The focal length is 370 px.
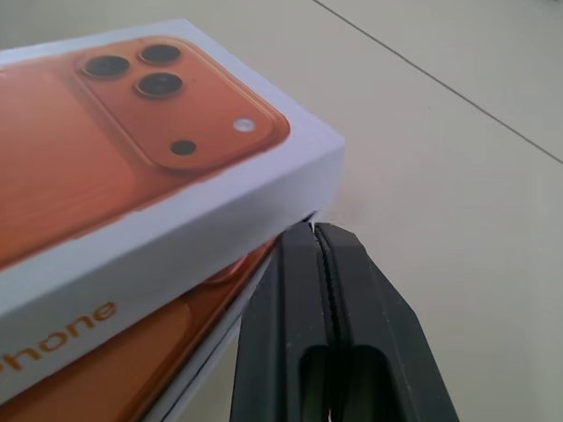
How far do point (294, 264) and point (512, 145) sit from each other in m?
0.193

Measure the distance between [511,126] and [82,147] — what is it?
22.9cm

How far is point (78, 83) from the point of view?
11.1cm

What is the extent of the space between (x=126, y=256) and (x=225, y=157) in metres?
0.035

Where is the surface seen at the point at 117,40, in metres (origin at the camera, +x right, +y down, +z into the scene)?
(-0.057, -0.060, 0.127)

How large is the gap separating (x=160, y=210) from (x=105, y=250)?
0.014m

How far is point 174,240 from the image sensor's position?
80 millimetres

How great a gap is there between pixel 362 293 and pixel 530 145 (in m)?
0.204

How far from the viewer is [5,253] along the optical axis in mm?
71

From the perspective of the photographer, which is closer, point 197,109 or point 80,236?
point 80,236

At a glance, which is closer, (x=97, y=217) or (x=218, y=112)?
(x=97, y=217)

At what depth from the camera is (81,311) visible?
74 mm

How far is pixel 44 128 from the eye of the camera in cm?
9.7

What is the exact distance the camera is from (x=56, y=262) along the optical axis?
0.072 m

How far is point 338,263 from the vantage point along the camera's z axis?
7.4cm

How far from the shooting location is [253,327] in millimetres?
64

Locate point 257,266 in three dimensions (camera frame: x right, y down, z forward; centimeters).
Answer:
(-0.7, 1.5, 10.1)

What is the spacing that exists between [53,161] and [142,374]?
0.055 m

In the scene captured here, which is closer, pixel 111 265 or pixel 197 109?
pixel 111 265

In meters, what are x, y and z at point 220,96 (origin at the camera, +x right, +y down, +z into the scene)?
(-0.019, -0.035, 0.113)

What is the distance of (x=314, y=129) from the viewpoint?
0.109 meters
